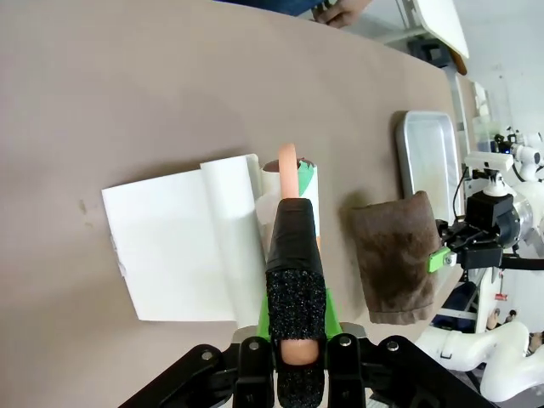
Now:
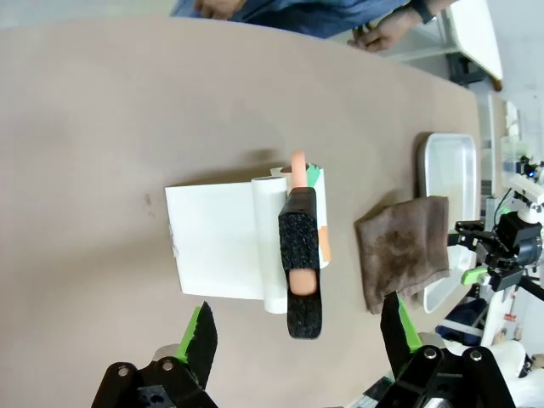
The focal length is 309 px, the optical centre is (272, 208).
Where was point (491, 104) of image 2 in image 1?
[459, 86]
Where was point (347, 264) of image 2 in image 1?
[333, 263]
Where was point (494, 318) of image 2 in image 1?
[486, 300]
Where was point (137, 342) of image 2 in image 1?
[94, 383]
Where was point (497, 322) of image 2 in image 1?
[489, 303]
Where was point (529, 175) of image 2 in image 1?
[505, 153]
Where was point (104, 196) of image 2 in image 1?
[30, 207]
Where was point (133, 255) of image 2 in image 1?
[73, 278]
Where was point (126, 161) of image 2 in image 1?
[53, 161]
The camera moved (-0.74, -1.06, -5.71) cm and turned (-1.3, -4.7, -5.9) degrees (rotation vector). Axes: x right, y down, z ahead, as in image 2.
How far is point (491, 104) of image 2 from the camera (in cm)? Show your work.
Match in image 1: (459, 86)
Lens distortion: too large to triangulate
Depth ≈ 137.0 cm
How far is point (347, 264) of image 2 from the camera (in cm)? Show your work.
Match in image 1: (333, 263)
Lens distortion: small
With the camera's turn undone = (333, 263) rotated by (1.3, 4.7, 5.9) degrees = (354, 264)
Disparity in x = 354 − 347 = 7 px, too small to triangulate
Depth ≈ 42.0 cm
